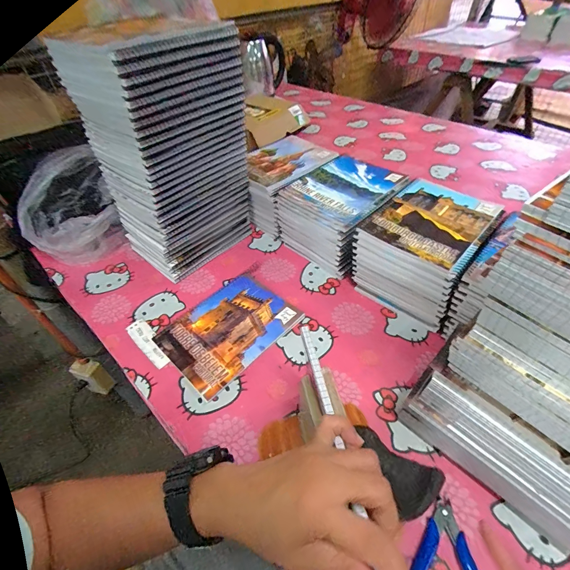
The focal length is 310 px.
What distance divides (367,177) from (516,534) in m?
0.533

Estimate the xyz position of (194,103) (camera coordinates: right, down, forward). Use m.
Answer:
(-0.124, -0.248, 0.427)

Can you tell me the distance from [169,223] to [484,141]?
0.955 m

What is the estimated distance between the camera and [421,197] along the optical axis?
0.531 metres

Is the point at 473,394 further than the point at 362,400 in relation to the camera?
No

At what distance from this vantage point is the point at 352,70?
1895mm

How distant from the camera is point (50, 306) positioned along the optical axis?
0.733 metres

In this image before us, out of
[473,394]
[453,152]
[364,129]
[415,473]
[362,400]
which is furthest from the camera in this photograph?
[364,129]

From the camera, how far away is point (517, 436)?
10.93 inches

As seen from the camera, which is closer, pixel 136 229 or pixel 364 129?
pixel 136 229

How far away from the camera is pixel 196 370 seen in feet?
1.475

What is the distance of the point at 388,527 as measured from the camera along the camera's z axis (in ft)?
0.646

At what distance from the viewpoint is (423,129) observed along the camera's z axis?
1020 millimetres

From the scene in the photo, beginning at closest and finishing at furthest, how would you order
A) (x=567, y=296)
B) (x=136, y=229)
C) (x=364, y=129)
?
(x=567, y=296) → (x=136, y=229) → (x=364, y=129)

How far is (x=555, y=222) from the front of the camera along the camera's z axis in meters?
0.179

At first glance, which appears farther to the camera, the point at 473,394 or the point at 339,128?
the point at 339,128

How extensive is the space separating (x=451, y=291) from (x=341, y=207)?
0.695 feet

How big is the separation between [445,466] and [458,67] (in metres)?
2.035

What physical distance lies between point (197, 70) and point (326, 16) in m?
1.617

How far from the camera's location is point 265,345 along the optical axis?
0.476 metres

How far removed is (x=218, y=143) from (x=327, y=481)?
0.486 meters

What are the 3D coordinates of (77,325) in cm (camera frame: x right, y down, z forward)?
(-57.4, 11.2, 86.2)

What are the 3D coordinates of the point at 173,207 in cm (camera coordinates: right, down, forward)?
(-17.6, -12.3, 49.4)
